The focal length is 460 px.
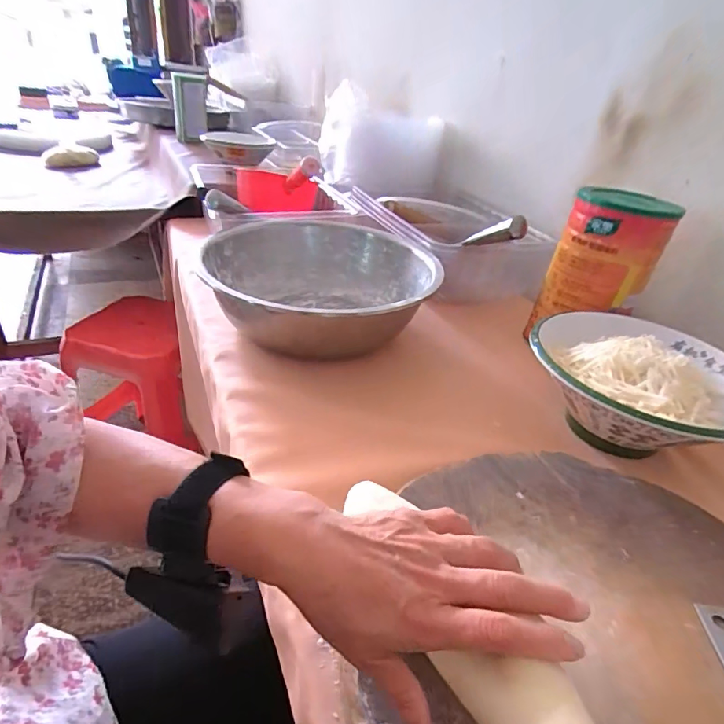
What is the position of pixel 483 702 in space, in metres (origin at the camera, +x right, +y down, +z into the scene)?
(0.060, 0.170, 0.227)

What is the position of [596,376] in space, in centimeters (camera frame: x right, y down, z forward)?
(24.5, 1.6, 50.2)

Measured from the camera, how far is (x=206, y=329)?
651 mm

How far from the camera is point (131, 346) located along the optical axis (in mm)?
1033

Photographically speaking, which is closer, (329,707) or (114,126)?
(329,707)

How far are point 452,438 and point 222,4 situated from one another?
8.833 feet

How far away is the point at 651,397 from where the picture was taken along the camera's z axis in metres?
0.467

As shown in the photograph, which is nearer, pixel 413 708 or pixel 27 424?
pixel 413 708

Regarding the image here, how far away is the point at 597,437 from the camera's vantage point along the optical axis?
53.0 cm

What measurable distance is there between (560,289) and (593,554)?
0.407 metres

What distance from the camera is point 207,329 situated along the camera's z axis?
65.1cm

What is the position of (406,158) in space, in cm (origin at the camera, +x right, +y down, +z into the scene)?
(9.4, -45.4, 106.7)

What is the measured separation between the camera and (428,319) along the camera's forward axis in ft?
2.489

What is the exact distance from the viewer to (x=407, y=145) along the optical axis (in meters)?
1.068

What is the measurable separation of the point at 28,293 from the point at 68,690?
2.203 metres

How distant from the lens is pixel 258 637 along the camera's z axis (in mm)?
422

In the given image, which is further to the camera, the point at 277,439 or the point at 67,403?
the point at 277,439

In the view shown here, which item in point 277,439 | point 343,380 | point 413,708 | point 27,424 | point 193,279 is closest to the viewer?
point 413,708

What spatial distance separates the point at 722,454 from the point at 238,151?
111.6 centimetres

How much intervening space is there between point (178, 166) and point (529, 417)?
111.9cm

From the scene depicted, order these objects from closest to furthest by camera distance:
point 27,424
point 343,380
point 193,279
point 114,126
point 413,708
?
point 413,708, point 27,424, point 343,380, point 193,279, point 114,126

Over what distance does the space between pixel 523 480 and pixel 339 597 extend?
243mm

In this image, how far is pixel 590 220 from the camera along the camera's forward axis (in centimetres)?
62.5
